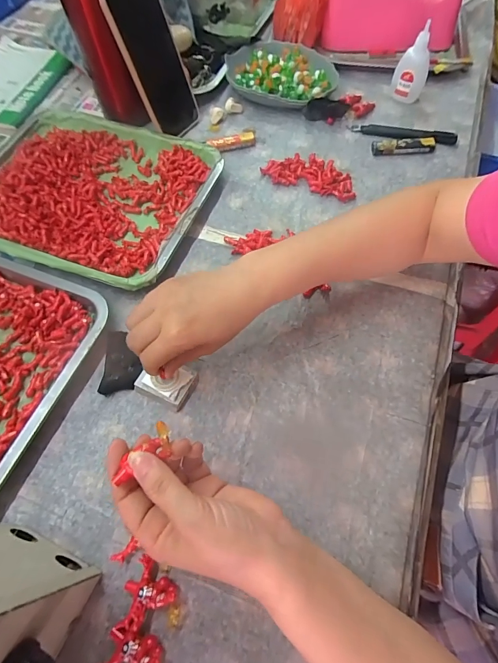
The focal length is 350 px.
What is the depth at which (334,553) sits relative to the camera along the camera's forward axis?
0.276 m

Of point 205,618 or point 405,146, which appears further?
point 405,146

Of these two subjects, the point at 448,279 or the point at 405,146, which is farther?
the point at 405,146

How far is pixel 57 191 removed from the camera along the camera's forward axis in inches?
17.44

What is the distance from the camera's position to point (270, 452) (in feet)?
1.024

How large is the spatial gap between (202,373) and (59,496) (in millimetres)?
166

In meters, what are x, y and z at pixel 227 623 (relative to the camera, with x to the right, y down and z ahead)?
(-0.017, 0.222, 0.255)

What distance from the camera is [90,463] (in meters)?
0.309

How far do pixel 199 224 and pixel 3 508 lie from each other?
13.89 inches

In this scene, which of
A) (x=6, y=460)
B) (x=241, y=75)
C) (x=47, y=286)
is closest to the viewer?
(x=6, y=460)

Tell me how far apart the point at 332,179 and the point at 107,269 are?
29.8 centimetres

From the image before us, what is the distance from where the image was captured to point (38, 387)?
0.334 m

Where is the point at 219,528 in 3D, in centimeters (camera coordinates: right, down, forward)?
(-1.8, 11.6, 20.0)

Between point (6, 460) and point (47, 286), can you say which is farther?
point (47, 286)

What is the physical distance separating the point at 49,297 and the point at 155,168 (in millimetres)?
222

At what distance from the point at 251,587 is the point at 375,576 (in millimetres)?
127

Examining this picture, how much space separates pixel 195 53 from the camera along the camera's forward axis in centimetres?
53.8

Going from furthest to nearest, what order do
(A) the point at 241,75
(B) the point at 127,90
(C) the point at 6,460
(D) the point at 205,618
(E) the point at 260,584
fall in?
(A) the point at 241,75 > (B) the point at 127,90 > (C) the point at 6,460 > (D) the point at 205,618 > (E) the point at 260,584

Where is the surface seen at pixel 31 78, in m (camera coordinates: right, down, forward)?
(-0.345, -0.399, 0.558)

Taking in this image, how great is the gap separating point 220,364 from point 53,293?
199mm

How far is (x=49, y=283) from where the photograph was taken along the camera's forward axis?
14.85 inches

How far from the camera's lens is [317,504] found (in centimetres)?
29.3

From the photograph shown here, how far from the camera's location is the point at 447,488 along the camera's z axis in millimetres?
348
